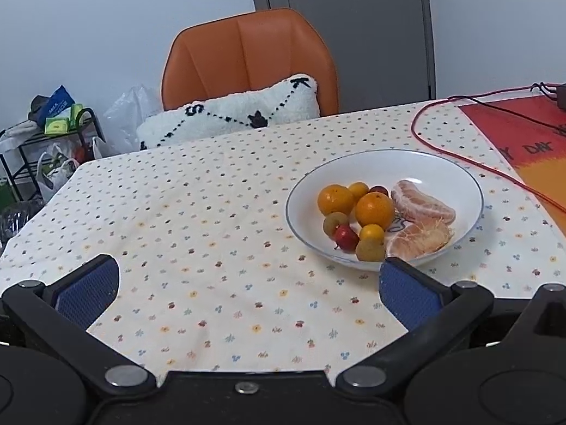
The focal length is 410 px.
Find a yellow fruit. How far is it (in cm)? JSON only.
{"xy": [333, 198], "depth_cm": 42.7}
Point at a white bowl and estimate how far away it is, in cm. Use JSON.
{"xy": [442, 179], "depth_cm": 43.0}
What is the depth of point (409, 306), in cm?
10.6
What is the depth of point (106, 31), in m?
2.02
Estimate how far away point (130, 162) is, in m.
0.73
